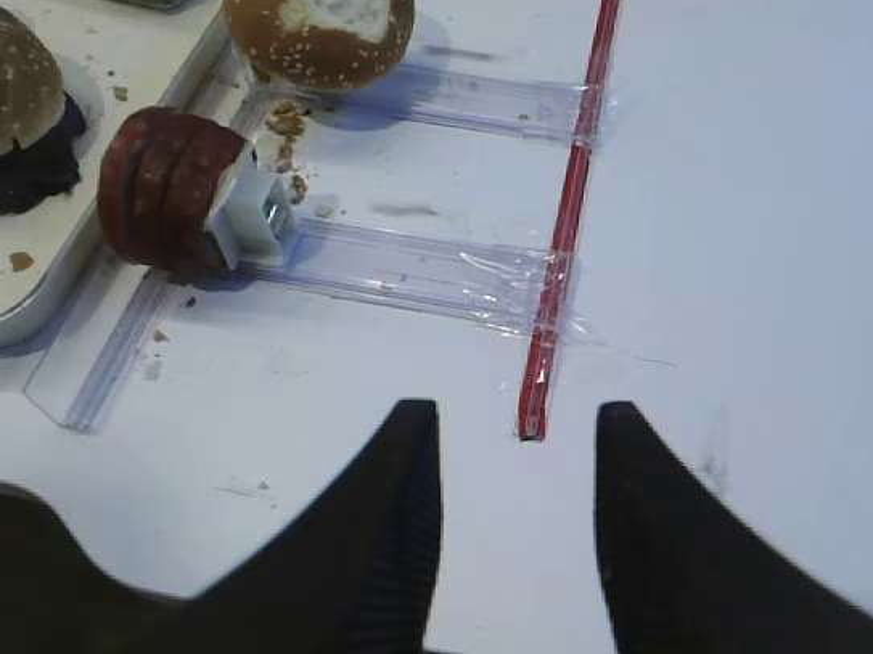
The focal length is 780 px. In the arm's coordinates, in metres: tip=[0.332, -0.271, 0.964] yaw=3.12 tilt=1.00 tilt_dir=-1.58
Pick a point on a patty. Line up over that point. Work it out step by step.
Patty: pixel (159, 188)
Going straight down, the gripper lands at: (521, 646)
Offset right in the picture ≈ -0.134 m
Offset up in the picture ≈ 0.145 m
Picture right, in the arm's axes = (cos(yaw), sin(yaw)) = (cos(3.12), sin(3.12)) = (-1.000, 0.022)
Picture up, in the arm's axes = (-sin(yaw), cos(yaw)) = (-0.022, -1.000)
Move = offset right × picture right + offset up × picture up = -0.134 × (-1.000, 0.022) + 0.145 × (-0.022, -1.000) = (0.131, -0.148) m
New position = tip + move = (0.332, -0.271) + (0.131, -0.148) = (0.463, -0.419) m
Distance to move = √(0.131² + (-0.148)²) = 0.198 m
Lined up already (within 0.02 m)? 0.198 ≥ 0.02, so no
